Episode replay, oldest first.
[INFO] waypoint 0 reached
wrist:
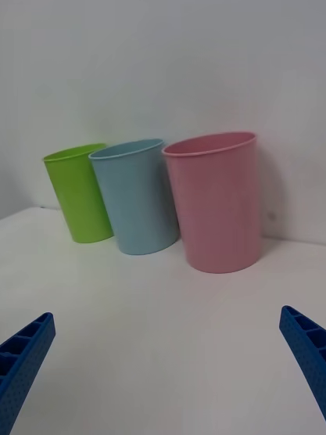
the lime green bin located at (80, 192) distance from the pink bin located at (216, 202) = 37.3 centimeters
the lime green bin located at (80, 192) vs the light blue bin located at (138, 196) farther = The lime green bin
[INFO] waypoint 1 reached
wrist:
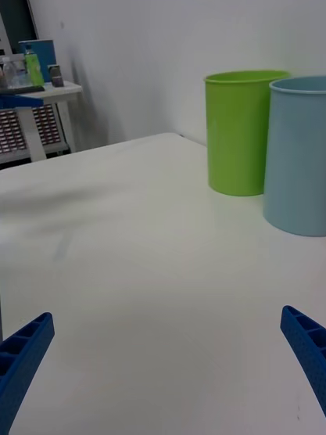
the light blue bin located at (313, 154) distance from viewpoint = 43.8 centimeters
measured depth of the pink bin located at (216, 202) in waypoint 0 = 50.5 centimeters
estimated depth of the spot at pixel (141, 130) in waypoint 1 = 142.4 centimeters
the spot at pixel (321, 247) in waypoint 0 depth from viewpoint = 57.0 centimeters
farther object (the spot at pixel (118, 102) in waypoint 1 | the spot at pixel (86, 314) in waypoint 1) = The spot at pixel (118, 102) in waypoint 1
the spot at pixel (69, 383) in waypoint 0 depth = 38.5 centimeters
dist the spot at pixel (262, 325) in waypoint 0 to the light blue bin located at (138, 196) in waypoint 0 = 34.0 centimeters
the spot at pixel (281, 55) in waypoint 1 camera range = 62.0 centimeters
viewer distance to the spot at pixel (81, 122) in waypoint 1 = 259.8 centimeters
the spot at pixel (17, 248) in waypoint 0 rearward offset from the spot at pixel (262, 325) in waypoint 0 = 43.6 centimeters
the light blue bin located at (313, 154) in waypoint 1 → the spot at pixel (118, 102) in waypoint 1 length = 132.9 centimeters
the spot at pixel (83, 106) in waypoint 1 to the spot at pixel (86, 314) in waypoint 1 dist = 218.6 centimeters
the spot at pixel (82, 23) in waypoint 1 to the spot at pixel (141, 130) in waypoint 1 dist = 81.1 centimeters
